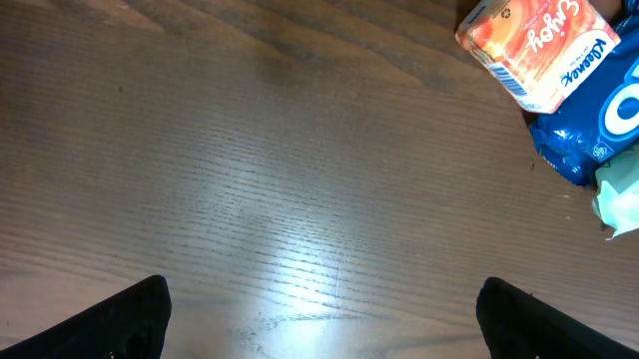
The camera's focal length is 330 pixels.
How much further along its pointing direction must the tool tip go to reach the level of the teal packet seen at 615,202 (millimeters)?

101

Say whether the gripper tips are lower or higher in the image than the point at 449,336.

higher

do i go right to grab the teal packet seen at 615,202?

yes

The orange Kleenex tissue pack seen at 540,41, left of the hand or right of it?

right

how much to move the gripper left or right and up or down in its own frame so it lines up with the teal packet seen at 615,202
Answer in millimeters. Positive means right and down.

(181, 27)

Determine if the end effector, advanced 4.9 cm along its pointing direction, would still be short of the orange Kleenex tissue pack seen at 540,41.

yes

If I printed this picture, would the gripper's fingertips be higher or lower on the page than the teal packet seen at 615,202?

lower

